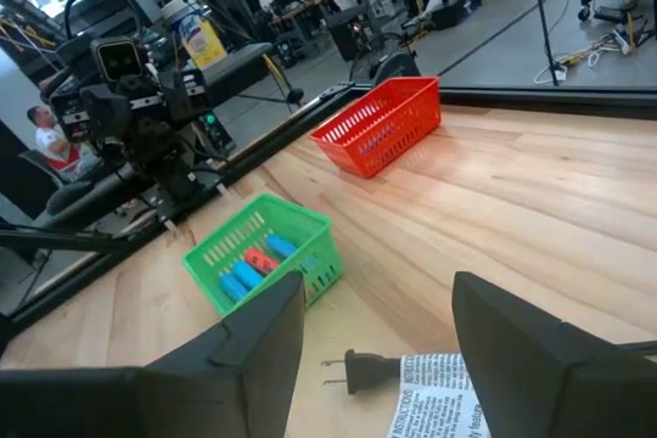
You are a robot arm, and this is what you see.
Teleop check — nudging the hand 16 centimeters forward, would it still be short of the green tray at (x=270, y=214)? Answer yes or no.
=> yes
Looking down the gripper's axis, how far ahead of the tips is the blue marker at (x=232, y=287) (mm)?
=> 246 millimeters
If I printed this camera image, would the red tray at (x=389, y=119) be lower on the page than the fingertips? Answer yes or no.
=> no
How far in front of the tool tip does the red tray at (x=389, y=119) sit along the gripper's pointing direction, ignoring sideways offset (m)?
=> 0.372 meters
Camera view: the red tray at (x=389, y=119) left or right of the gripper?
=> right
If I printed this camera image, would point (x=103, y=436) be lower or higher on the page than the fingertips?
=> lower
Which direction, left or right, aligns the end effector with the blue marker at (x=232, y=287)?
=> left
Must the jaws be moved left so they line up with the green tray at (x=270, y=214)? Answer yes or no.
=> yes
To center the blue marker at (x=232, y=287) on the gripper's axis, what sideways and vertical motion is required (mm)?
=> left: 121 millimeters; down: 143 millimeters
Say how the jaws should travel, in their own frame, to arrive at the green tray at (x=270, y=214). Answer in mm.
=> left: 93 millimeters; down: 91 millimeters; forward: 317 millimeters
